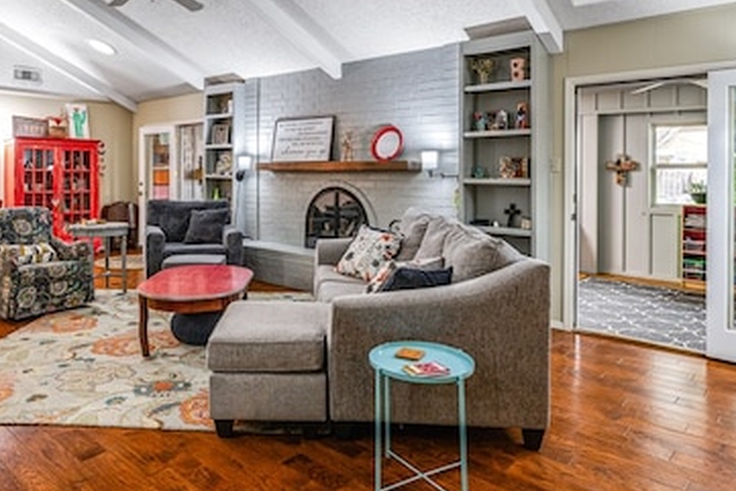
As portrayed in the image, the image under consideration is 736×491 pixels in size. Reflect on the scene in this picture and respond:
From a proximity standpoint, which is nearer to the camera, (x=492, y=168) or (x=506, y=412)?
(x=506, y=412)

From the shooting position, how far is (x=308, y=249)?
6.04m

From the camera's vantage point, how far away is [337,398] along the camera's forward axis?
2670 mm

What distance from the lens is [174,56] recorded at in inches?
252

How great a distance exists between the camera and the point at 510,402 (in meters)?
2.72

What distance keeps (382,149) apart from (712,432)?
3.32 m

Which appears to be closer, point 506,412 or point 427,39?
point 506,412

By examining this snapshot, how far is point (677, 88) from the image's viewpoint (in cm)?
654

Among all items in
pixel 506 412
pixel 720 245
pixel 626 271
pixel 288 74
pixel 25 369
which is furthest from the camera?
pixel 626 271

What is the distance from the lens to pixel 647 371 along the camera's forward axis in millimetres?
4008

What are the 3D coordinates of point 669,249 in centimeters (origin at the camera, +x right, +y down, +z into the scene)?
(325, -3, 693)

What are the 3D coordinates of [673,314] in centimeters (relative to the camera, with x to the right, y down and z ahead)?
(258, 54, 551)

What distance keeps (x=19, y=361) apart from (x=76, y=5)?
3.83m

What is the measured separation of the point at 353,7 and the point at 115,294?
11.6ft

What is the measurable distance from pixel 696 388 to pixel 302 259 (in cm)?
333

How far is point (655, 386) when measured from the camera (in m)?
3.76

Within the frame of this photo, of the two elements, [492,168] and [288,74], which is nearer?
[492,168]

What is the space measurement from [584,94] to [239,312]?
5538 millimetres

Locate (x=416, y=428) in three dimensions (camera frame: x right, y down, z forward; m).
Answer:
(0.20, 0.86, 2.93)

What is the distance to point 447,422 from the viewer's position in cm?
271

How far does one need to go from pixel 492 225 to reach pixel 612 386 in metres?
1.79

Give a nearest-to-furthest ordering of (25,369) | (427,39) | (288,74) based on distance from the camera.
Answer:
(25,369) → (427,39) → (288,74)

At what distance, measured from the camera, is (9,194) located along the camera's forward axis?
22.5 feet
